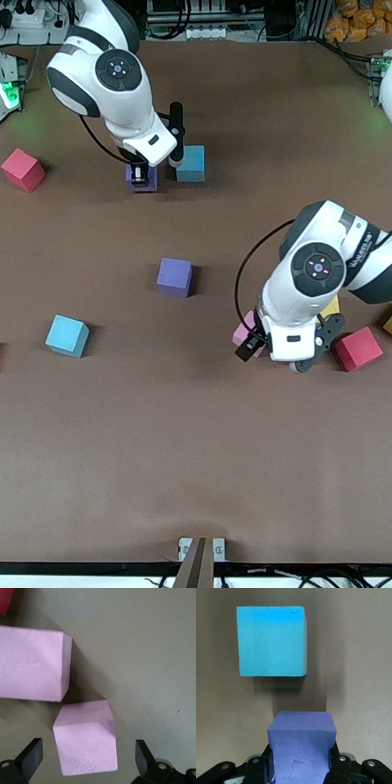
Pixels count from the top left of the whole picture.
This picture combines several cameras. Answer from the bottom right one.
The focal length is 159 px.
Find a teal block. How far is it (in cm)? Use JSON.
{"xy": [272, 641], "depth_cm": 13.8}
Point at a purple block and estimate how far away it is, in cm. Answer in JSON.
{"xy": [301, 743], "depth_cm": 13.5}
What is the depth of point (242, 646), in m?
0.139
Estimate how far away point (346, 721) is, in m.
0.203
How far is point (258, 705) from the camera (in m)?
0.215
